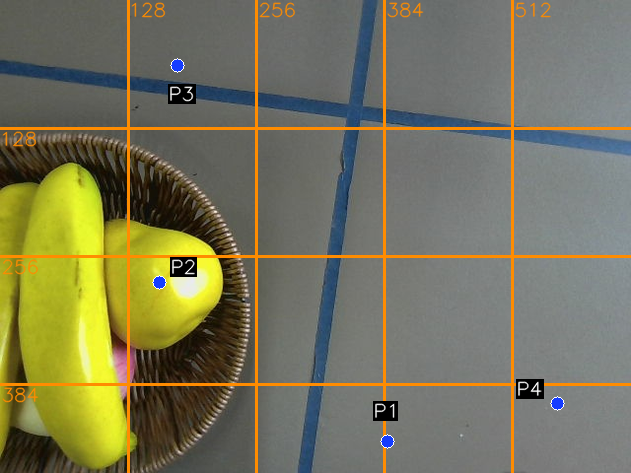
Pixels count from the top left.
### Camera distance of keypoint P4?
0.338 m

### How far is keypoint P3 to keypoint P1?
0.318 m

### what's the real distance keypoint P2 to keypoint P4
0.297 m

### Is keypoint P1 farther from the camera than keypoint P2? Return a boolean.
True

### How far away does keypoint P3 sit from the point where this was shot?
0.332 m

